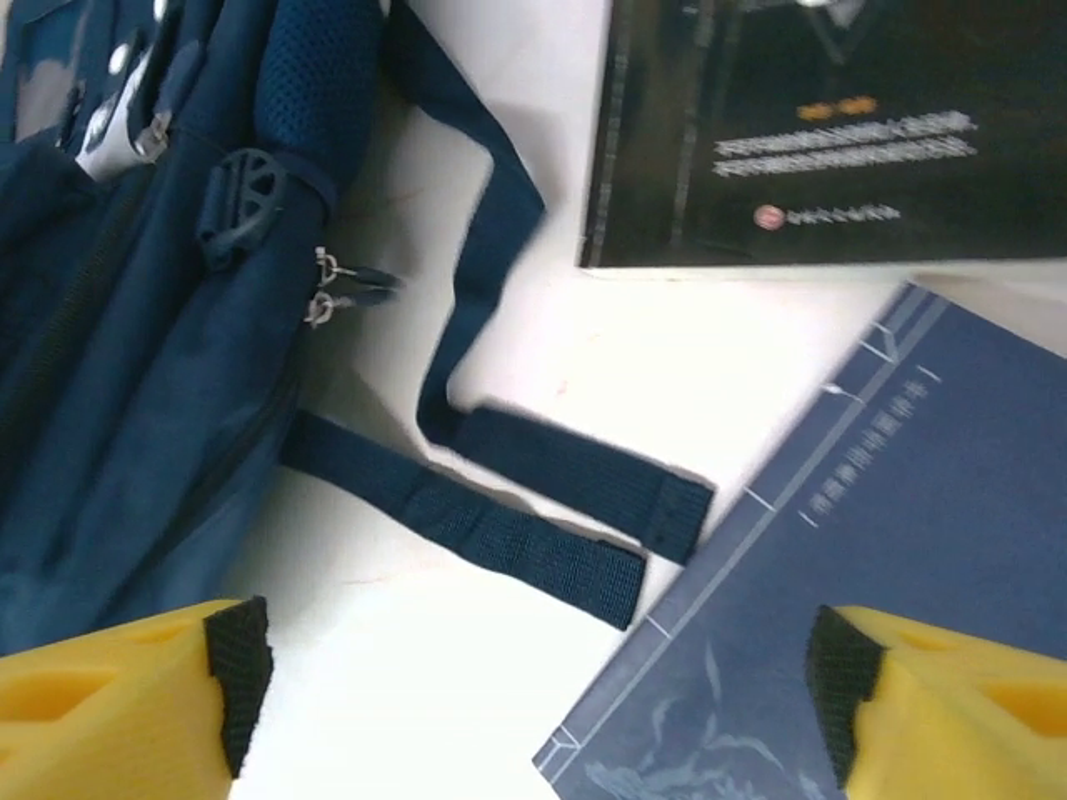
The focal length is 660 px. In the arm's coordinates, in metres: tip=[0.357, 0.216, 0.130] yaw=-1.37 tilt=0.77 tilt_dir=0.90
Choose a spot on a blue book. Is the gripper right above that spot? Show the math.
Blue book: at (909, 499)
Spot straight below the gripper: (740, 552)
Offset right in the picture ~ 0.043 m
Offset up in the picture ~ 0.016 m
Picture right, in the arm's axes = (cos(yaw), sin(yaw)) = (cos(-1.37), sin(-1.37)) = (0.199, -0.980)
Picture up, in the arm's axes = (-sin(yaw), cos(yaw)) = (0.980, 0.199)
Move = offset right * picture right + offset up * picture up = 0.043 * (0.199, -0.980) + 0.016 * (0.980, 0.199) = (0.024, -0.039) m
Target = tip + move = (0.357, 0.216) + (0.024, -0.039) = (0.381, 0.177) m
Distance to move = sqrt(0.024**2 + (-0.039)**2) = 0.046 m
Lined up (within 0.02 m)? 0.046 >= 0.02, so no
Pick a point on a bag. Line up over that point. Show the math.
Bag: at (184, 140)
Spot straight below the gripper: (740, 552)
Offset right in the picture ~ -0.156 m
Offset up in the picture ~ 0.130 m
Picture right, in the arm's axes = (cos(yaw), sin(yaw)) = (cos(-1.37), sin(-1.37)) = (0.199, -0.980)
Picture up, in the arm's axes = (-sin(yaw), cos(yaw)) = (0.980, 0.199)
Move = offset right * picture right + offset up * picture up = -0.156 * (0.199, -0.980) + 0.130 * (0.980, 0.199) = (0.096, 0.179) m
Target = tip + move = (0.357, 0.216) + (0.096, 0.179) = (0.453, 0.395) m
Distance to move = sqrt(0.096**2 + 0.179**2) = 0.203 m
Lined up already (within 0.02 m)? 0.203 >= 0.02, so no
